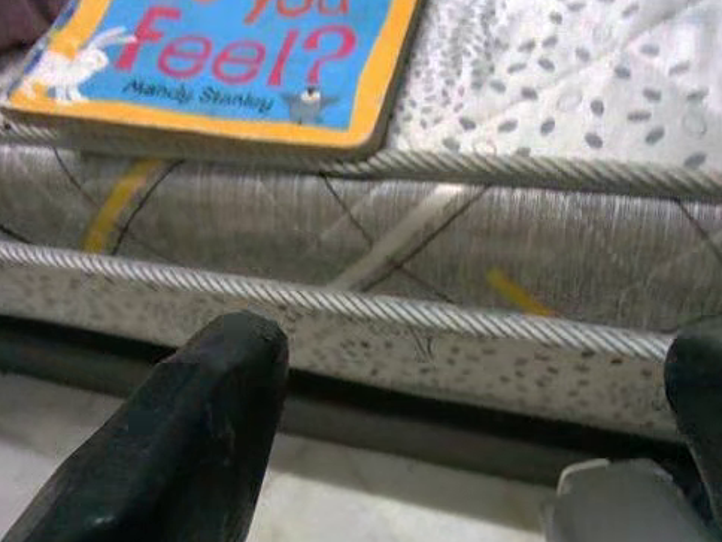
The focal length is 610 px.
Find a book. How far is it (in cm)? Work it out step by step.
Pixel: (231, 33)
Edge pixels: (32, 57), (403, 57)
Apparent span = 403 − 32 = 371 px
True span ≈ 17.2 cm
Distance = focal length × true span / apparent span = 610 × 17.2 / 371 = 28.3 cm
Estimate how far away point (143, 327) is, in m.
0.412
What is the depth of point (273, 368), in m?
0.092
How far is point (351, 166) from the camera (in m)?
0.247
